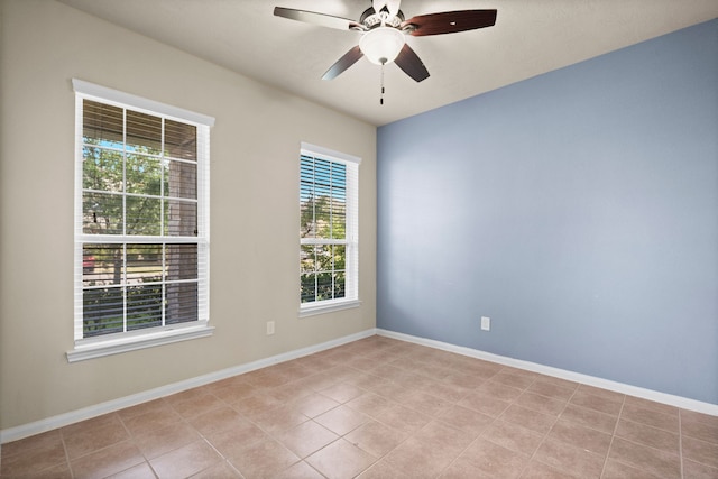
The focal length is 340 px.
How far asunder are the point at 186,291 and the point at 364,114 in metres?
2.73

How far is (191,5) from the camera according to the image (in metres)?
2.22

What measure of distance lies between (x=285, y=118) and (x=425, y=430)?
2.98 metres

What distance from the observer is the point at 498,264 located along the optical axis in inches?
135

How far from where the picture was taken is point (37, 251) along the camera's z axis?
84.1 inches

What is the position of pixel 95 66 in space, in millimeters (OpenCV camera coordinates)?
(-1794, -1178, 2346)

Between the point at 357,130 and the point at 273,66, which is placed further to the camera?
the point at 357,130

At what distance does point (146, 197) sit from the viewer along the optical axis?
2.61 metres

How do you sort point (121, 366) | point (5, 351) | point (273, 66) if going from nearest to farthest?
point (5, 351) < point (121, 366) < point (273, 66)

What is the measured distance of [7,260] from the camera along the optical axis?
2.04 meters

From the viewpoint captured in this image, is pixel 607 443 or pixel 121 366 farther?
pixel 121 366

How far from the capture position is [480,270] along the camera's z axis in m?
3.57

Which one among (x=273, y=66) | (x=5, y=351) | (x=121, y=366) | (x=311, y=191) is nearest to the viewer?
(x=5, y=351)

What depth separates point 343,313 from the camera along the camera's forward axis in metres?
4.09

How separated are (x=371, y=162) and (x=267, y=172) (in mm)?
1615

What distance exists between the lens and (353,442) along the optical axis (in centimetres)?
204

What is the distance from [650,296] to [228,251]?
341 centimetres

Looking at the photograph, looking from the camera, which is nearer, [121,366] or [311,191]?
[121,366]

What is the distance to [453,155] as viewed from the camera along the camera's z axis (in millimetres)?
3795

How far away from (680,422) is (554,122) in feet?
8.01

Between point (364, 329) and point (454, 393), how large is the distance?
1787 millimetres

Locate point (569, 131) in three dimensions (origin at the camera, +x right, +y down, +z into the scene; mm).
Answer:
(1846, -945, 3020)

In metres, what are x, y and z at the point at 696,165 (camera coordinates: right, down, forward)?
(2.42, -0.53, 2.47)
